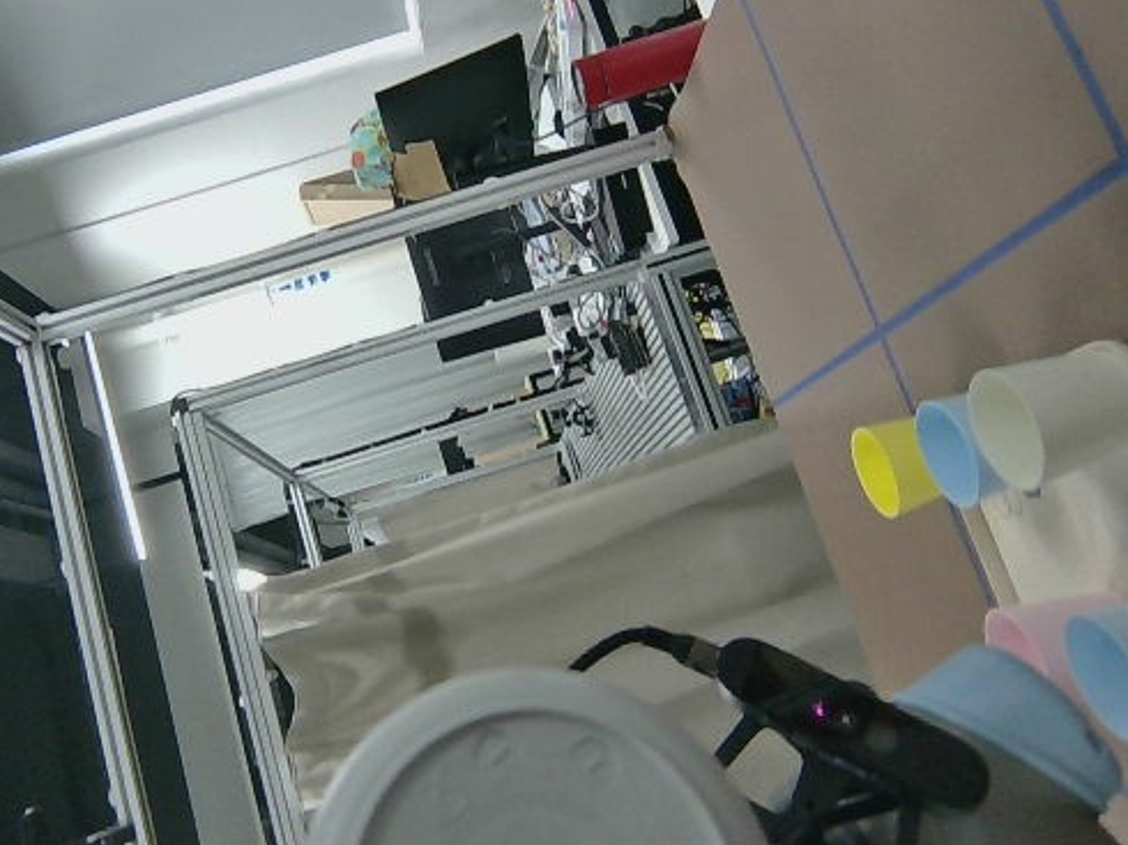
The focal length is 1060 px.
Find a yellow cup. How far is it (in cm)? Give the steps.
Pixel: (889, 466)
Edges: (876, 424), (909, 510)
Span in the image = sqrt((909 - 876)**2 + (510 - 424)**2) = 92 px
Physical span ~ 7.4 cm
Distance from the camera = focal length * physical span / span in the image = 1060 * 7.4 / 92 = 85.3 cm
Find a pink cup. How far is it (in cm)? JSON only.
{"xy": [1027, 632], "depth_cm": 71.1}
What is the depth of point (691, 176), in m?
1.431
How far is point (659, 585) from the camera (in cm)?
191.0
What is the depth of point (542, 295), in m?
2.095
